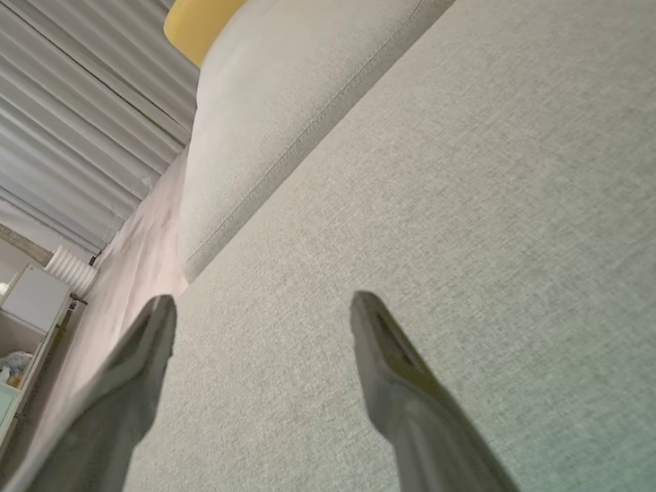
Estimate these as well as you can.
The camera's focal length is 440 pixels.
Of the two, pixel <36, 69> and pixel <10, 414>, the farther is pixel <36, 69>.
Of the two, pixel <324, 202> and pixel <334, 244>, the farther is pixel <324, 202>.
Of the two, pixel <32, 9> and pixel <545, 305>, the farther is pixel <32, 9>.
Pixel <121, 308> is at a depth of 2.2 m.
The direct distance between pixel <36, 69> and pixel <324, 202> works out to 3.9 m.
